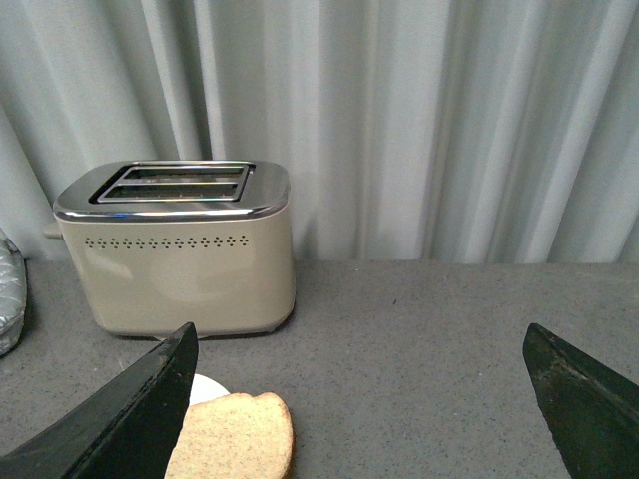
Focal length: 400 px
Aligning the claw with the bread in the tool frame takes 0.08 metres left and 0.26 metres down.
Seen from the wrist camera, the toaster is offset from the fingertips by 0.16 metres left.
Projected onto the approach axis, the distance from the fingertips to the toaster comes to 0.28 metres.
Along the camera's viewing axis, the bread is 0.36 metres out.
